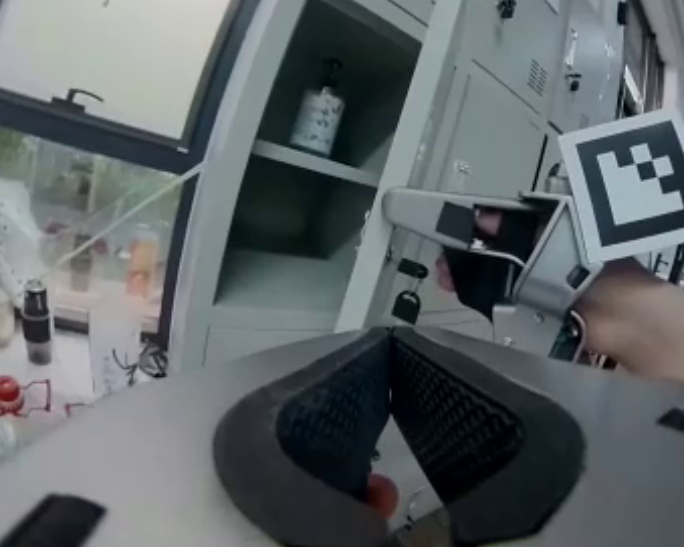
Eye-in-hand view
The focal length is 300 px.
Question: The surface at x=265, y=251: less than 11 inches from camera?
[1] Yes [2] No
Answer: 2

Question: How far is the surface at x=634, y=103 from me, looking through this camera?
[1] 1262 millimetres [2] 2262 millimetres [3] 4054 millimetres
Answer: 2

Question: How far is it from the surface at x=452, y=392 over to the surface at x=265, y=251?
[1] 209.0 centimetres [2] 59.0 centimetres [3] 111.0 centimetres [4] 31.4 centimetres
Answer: 2

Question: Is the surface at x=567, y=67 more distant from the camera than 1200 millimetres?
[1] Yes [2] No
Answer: 2

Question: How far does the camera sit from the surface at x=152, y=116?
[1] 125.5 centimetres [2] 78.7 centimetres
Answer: 2

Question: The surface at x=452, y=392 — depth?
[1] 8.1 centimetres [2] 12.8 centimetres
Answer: 1

